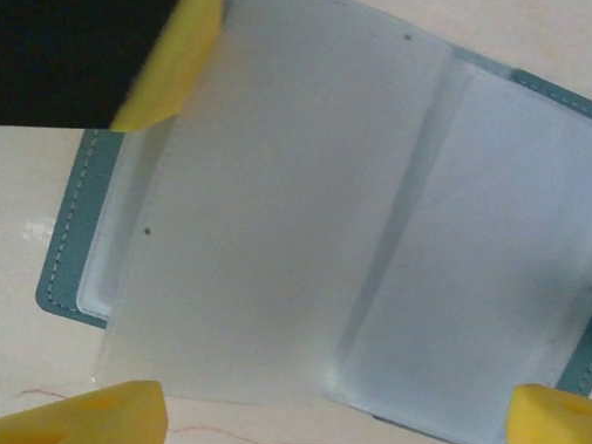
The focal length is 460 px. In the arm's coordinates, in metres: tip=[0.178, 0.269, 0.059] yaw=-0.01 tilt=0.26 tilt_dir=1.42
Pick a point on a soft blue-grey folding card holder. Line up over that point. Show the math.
Soft blue-grey folding card holder: at (516, 170)
Going straight down, the gripper lands at: (331, 324)
Gap right in the image ≈ 0.053 m
Gap up in the image ≈ 0.046 m
Image right, in the arm's axes = (cos(yaw), sin(yaw)) = (cos(-0.01), sin(-0.01)) = (1.000, -0.010)
Image up, in the arm's axes = (-sin(yaw), cos(yaw)) = (0.010, 1.000)
Move = gap right * image right + gap up * image up = 0.053 * (1.000, -0.010) + 0.046 * (0.010, 1.000) = (0.053, 0.045) m
Target = tip + move = (0.178, 0.269) + (0.053, 0.045) = (0.231, 0.314) m
Distance to move = sqrt(0.053^2 + 0.045^2) = 0.070 m
Lined up already (within 0.02 m)? 0.070 >= 0.02, so no
